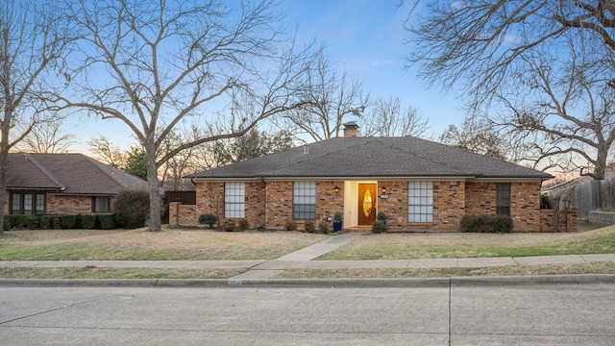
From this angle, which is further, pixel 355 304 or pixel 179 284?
pixel 179 284

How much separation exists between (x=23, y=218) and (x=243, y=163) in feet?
41.2

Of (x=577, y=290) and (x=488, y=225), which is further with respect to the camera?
(x=488, y=225)

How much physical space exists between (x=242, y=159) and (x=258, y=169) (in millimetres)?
20085

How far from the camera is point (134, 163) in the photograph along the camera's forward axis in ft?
164

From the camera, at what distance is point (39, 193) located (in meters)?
32.7

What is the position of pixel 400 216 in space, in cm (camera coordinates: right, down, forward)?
(394, 186, 2380)

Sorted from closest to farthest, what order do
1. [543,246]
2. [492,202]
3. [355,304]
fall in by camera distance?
[355,304] < [543,246] < [492,202]

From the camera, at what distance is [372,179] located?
23969 millimetres

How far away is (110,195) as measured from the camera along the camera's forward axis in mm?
33312

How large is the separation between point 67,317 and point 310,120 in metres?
37.3

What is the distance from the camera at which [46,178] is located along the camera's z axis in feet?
108

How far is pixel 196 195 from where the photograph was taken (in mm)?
27766

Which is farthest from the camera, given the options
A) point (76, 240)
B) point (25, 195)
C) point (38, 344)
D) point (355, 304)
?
point (25, 195)

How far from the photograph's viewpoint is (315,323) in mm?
7449

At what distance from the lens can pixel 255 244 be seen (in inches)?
715

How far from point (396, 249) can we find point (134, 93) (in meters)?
12.8

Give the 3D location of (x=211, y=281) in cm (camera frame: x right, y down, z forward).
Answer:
(-193, 218, 1130)

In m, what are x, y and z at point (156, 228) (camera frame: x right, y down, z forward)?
(-6.36, 2.32, 23.55)

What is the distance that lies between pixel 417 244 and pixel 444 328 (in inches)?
406

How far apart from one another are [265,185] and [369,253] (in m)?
12.0

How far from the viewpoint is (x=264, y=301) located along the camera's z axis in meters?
9.33

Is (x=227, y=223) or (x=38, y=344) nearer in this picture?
(x=38, y=344)
